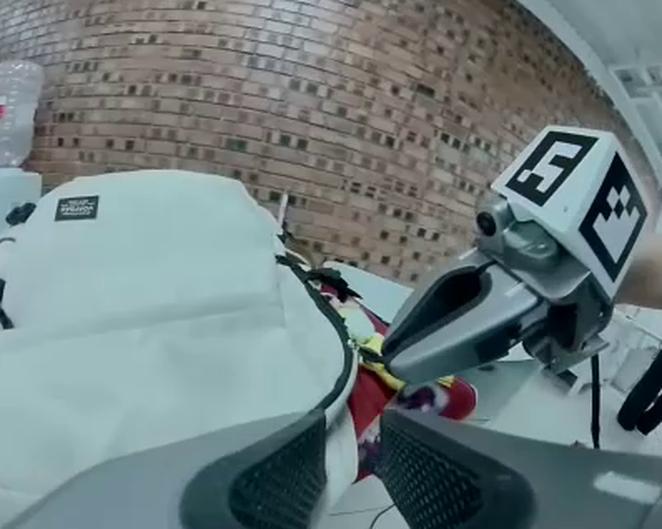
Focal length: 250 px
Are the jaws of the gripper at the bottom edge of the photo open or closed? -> Slightly open
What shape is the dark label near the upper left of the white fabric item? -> It is a small rectangle.
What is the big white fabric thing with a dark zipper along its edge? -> A white bag
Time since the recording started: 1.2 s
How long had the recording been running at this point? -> It had been running for 1.2 seconds.
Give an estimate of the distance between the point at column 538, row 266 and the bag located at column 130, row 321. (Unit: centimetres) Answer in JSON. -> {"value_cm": 26.7}
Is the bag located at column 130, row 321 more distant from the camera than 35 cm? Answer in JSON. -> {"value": false}
